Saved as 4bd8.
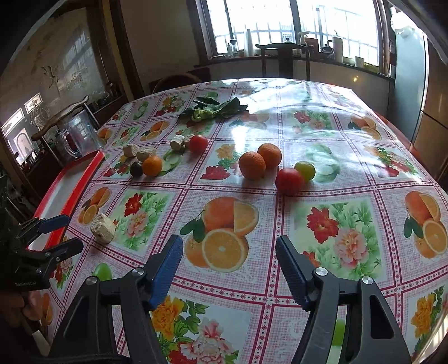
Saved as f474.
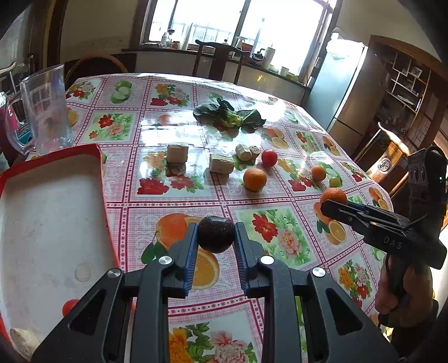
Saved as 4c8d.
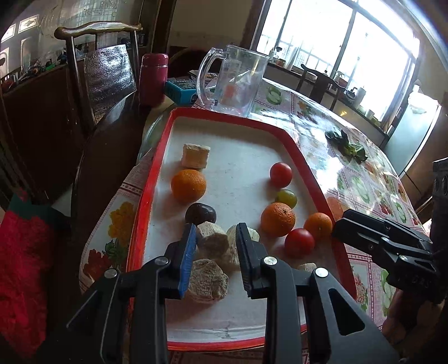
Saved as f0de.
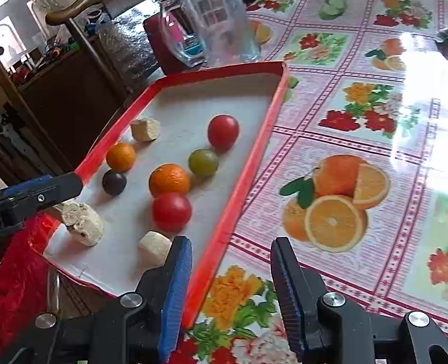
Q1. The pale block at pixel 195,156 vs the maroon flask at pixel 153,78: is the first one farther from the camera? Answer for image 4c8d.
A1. no

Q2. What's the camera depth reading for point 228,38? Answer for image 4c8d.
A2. 1207 millimetres

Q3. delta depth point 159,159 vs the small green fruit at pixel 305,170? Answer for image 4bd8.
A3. 67 millimetres

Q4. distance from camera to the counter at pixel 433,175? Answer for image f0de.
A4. 184 millimetres

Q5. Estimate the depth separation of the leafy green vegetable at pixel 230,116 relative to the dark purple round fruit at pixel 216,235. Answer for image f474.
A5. 243 millimetres

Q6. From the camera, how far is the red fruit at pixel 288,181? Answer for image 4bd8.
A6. 182 millimetres

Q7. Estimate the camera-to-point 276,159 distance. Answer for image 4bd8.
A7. 212 millimetres

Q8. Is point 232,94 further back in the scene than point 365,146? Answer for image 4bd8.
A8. yes

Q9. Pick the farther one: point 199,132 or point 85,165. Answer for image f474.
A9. point 199,132

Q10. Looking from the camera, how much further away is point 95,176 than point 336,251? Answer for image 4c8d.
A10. 54 millimetres

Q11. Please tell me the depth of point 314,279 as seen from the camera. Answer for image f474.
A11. 60 millimetres

